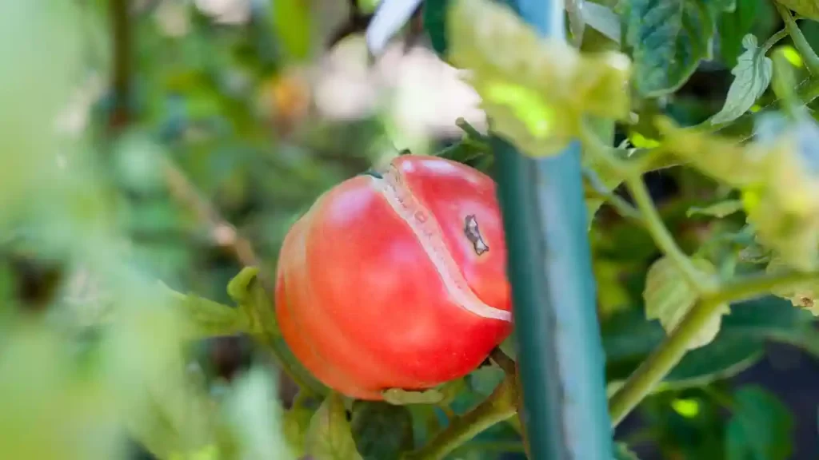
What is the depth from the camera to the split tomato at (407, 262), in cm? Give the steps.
Edge pixels: (403, 154), (403, 389)
Physical size parallel to the image plane ≈ 6.5 cm
Apparent size = 389 - 154 = 235 px
Focal length ≈ 2000 px
Distance from the camera = focal length * physical size / apparent size = 2000 * 6.5 / 235 = 55.3 cm
